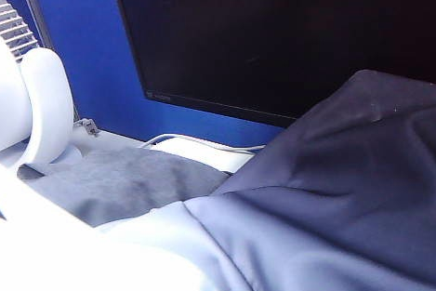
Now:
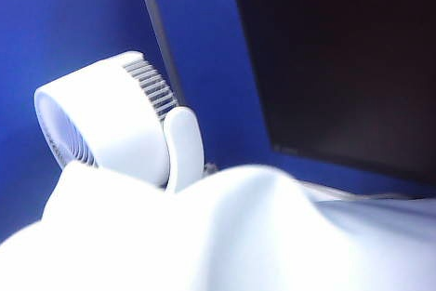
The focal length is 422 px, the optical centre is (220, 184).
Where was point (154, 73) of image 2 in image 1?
[8, 8]
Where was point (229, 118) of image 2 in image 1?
[103, 68]
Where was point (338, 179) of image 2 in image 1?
[216, 132]
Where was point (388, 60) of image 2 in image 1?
out of view
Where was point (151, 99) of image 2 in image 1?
[3, 36]
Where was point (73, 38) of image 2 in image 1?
out of view
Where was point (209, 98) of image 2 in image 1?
[80, 44]
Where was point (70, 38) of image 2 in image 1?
out of view
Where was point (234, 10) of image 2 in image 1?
out of view
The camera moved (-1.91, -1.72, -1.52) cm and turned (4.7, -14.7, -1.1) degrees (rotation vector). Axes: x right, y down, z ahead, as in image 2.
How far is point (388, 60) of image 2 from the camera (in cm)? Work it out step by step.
In image 1: out of view, so can't triangulate
Depth by eye ≈ 31.4 cm
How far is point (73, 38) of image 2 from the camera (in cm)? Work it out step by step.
In image 1: out of view, so can't triangulate
Depth by eye ≈ 66.9 cm
